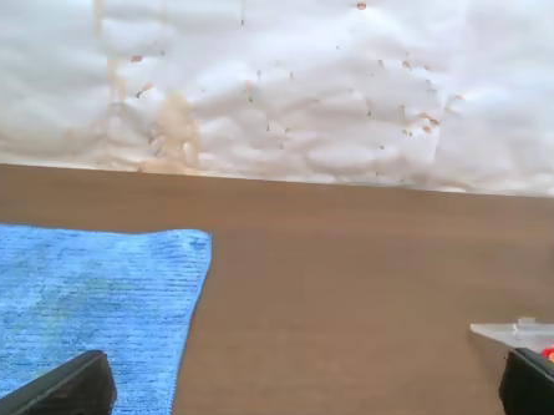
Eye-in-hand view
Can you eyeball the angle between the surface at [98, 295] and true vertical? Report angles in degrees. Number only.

89

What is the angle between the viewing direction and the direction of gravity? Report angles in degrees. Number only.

62

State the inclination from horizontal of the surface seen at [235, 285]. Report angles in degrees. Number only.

0

